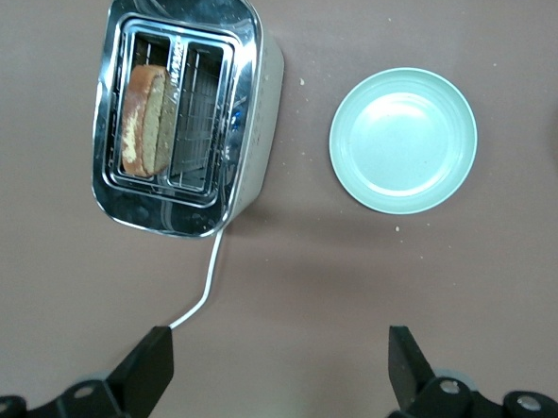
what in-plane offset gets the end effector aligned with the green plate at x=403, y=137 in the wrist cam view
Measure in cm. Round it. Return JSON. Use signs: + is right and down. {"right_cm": 15, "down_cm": -11}
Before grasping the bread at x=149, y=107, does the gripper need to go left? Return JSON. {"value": true}
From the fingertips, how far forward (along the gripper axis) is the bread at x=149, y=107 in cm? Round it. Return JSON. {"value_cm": 16}
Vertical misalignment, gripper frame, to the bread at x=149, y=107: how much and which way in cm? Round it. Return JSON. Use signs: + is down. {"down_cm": -13}
